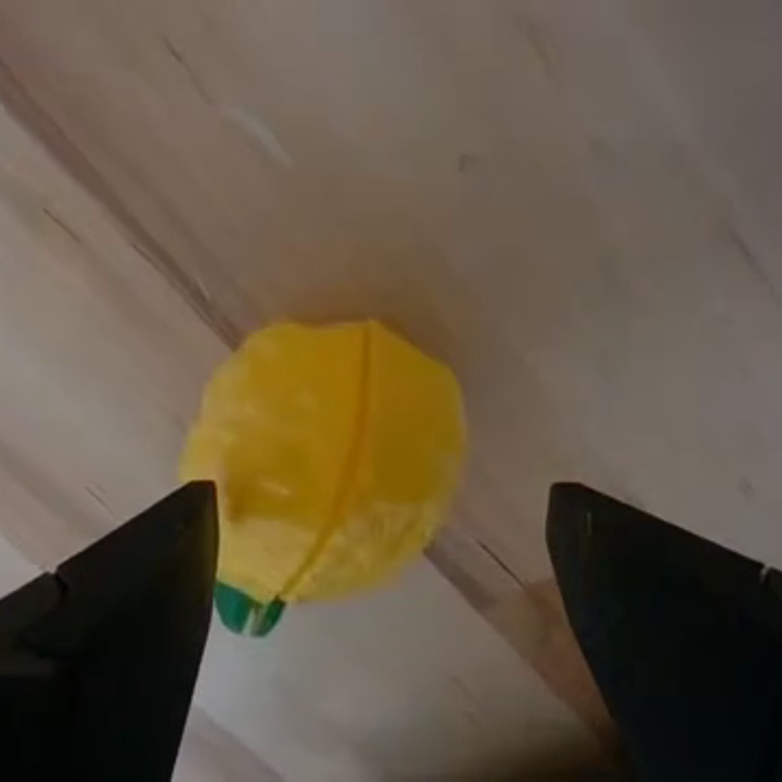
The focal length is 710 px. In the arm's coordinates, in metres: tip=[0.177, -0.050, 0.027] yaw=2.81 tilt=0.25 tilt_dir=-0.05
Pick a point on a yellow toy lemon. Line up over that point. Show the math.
Yellow toy lemon: pixel (329, 468)
Spot straight below the gripper: (387, 520)
Gap right in the picture ≈ -0.010 m
Gap up in the picture ≈ 0.009 m
Picture right, in the arm's axes = (cos(yaw), sin(yaw)) = (cos(2.81), sin(2.81)) = (-0.946, 0.326)
Picture up, in the arm's axes = (-sin(yaw), cos(yaw)) = (-0.326, -0.946)
Move = gap right × picture right + gap up × picture up = -0.010 × (-0.946, 0.326) + 0.009 × (-0.326, -0.946) = (0.007, -0.012) m
New position = tip + move = (0.177, -0.050) + (0.007, -0.012) = (0.184, -0.062) m
Distance to move = √(0.007² + (-0.012)²) = 0.014 m
Lined up before the move (within 0.02 m)? 0.014 < 0.02, so yes
